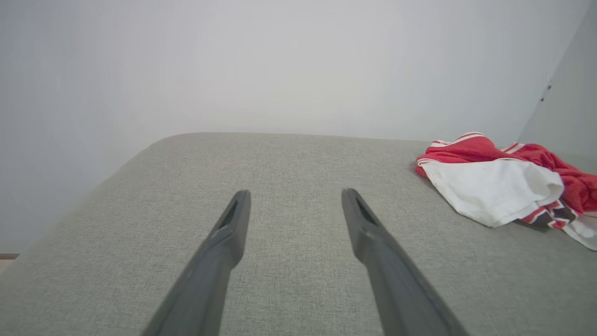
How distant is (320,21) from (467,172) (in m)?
0.451

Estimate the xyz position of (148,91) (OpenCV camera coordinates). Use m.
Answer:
(-0.403, -0.194, 0.617)

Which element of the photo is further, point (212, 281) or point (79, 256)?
point (79, 256)

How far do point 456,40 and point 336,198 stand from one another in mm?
558

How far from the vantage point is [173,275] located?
0.217 metres

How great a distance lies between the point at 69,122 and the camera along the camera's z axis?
654 mm

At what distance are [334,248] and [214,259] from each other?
19.2 cm

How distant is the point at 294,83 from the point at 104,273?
53.8 cm

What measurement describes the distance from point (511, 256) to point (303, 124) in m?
0.525

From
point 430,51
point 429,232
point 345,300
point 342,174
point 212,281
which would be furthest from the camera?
point 430,51

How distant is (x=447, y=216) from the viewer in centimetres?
27.7

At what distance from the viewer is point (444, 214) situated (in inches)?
11.02

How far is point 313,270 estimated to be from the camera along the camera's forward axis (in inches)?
8.71

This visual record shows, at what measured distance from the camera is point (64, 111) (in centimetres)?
63.8

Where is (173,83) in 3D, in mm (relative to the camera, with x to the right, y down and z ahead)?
(-328, -211, 608)

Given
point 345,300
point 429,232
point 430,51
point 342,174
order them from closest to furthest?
point 345,300
point 429,232
point 342,174
point 430,51

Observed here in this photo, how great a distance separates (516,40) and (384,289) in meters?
0.810

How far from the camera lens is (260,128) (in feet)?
2.203

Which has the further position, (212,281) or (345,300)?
(345,300)

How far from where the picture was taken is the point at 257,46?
56.1 cm

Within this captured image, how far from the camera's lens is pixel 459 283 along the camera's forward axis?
21.1 cm

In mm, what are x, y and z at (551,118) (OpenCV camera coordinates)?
(730, -125, 613)

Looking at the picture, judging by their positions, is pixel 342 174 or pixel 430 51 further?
pixel 430 51
